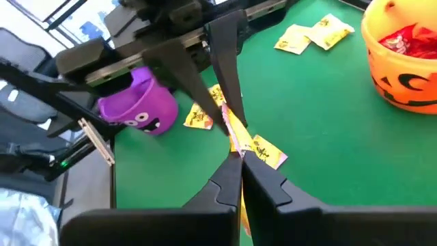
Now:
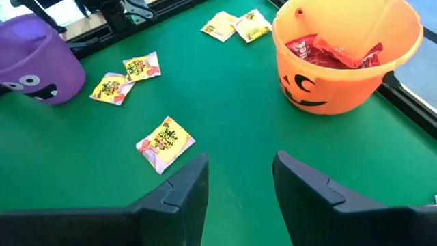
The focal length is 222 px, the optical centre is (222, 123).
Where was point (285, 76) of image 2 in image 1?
[383, 78]
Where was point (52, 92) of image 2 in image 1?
[156, 124]
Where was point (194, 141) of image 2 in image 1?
[286, 156]
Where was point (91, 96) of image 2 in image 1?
[184, 123]
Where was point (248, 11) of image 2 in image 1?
[321, 19]
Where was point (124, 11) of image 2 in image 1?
[203, 46]
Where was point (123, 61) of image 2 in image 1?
[208, 89]
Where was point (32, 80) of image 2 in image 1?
[143, 117]
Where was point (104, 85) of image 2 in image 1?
[194, 113]
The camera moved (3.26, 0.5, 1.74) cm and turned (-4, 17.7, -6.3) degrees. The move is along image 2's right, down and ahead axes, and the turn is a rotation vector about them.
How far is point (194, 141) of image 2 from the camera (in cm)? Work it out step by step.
Same point in image 1: (286, 156)
Lens distortion: small
Without the rotation = (286, 156) rotated by (4, -17.7, 6.3) degrees = (213, 142)
Disparity in x = 213 - 194 = 19 px
Pixels from centre = 213 - 222 = -9 px
Depth = (focal length * move right - pixels from centre * move ahead) / disparity = (222 * 3.26 - (-9) * 1.74) / 19 = (723.72 - (-15.66)) / 19 = 739.38 / 19 = 38.9 cm
